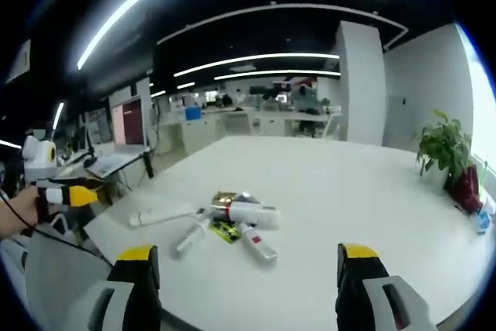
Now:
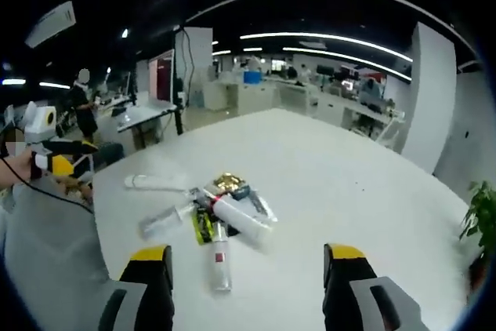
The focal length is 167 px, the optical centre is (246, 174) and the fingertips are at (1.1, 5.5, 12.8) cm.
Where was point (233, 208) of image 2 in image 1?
[244, 208]
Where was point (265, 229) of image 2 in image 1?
[274, 214]
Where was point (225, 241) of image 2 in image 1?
[252, 229]
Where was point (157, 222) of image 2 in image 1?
[186, 239]
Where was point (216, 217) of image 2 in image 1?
[232, 221]
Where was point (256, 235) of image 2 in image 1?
[269, 221]
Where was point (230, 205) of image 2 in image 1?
[241, 208]
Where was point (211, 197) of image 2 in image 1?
[222, 208]
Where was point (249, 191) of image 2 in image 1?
[245, 198]
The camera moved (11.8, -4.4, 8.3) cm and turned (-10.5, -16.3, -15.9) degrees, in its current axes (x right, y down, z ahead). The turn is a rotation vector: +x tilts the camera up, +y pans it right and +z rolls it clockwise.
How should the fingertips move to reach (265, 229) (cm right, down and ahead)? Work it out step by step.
In image 1: (274, 214)
Lens distortion: small
With the camera's turn undone = (274, 214) rotated by (10.5, 16.3, 15.9) degrees = (316, 198)
Disparity in x = 316 - 265 = 51 px
Pixels from centre = 316 - 246 = 70 px
Depth = (focal length × move right - pixels from centre × move ahead) / disparity = (167 × 11.8 - 70 × 8.3) / 51 = (1970.6 - 581) / 51 = 1389.6 / 51 = 27.2 cm
Right of the camera ≈ 3.1 cm
Down from the camera ≈ 9.4 cm
Offset = (right, down, depth) - fingertips = (3.1, 9.4, 27.2) - (1.1, 5.5, 12.8) = (2.0, 3.9, 14.4) cm
Between the fingers? no
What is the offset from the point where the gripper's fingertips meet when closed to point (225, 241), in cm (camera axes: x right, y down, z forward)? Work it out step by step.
In image 1: (252, 229)
Lens distortion: small
With the camera's turn undone = (252, 229) rotated by (10.5, 16.3, 15.9) degrees = (288, 204)
Disparity in x = 288 - 225 = 63 px
Pixels from centre = 288 - 246 = 42 px
Depth = (focal length × move right - pixels from centre × move ahead) / disparity = (167 × 11.8 - 42 × 8.3) / 63 = (1970.6 - 348.6) / 63 = 1622 / 63 = 25.7 cm
Right of the camera ≈ -3.6 cm
Down from the camera ≈ 11.0 cm
Offset = (right, down, depth) - fingertips = (-3.6, 11.0, 25.7) - (1.1, 5.5, 12.8) = (-4.7, 5.5, 12.9) cm
Between the fingers? no
